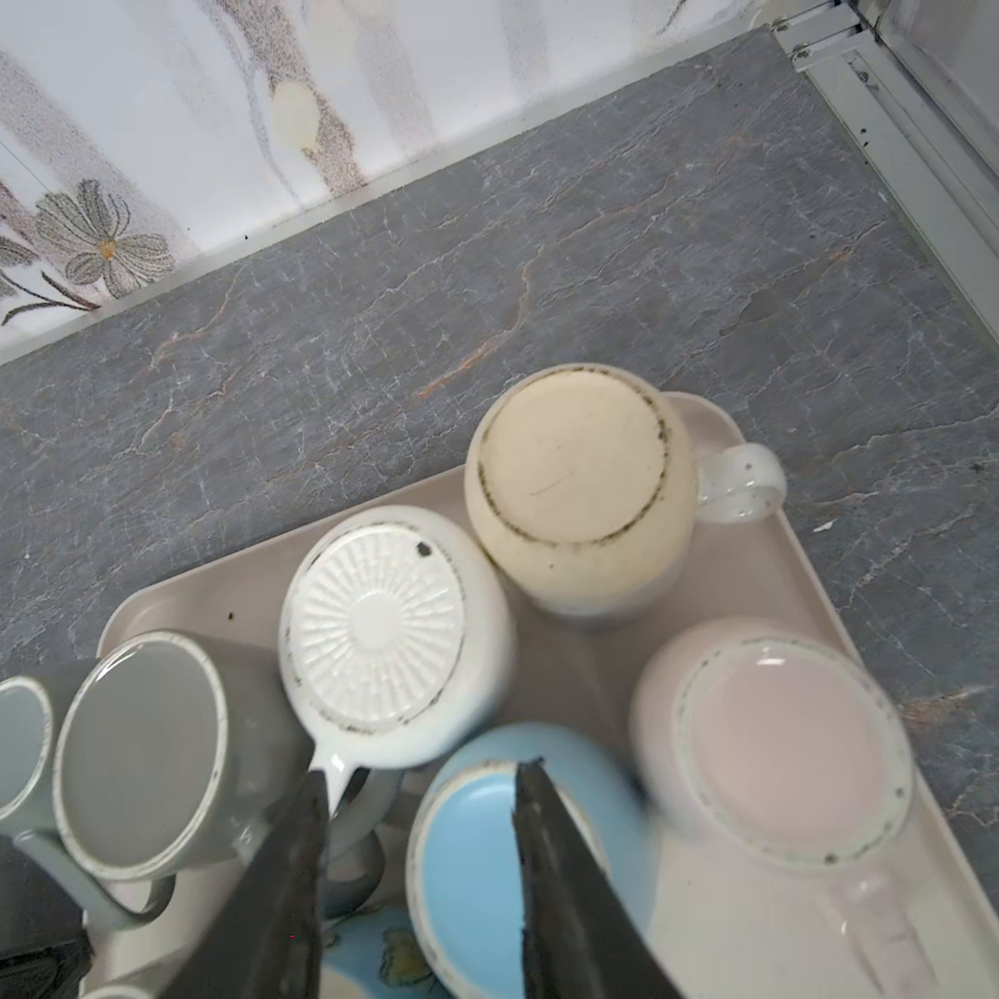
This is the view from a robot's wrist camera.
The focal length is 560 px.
Prompt: From the viewpoint of the camera, is the cream mug seen at [574, 484] to the right or left of the pink mug seen at [786, 743]?
Response: left

Prompt: Is a 0.8 inches forward movement of the gripper going to overshoot the pink mug seen at [786, 743] with the fingertips?
Response: No

Prompt: On the screen, which way vertically is the cream mug seen at [574, 484] from the pink mug seen at [786, 743]? Up or down?
Response: up

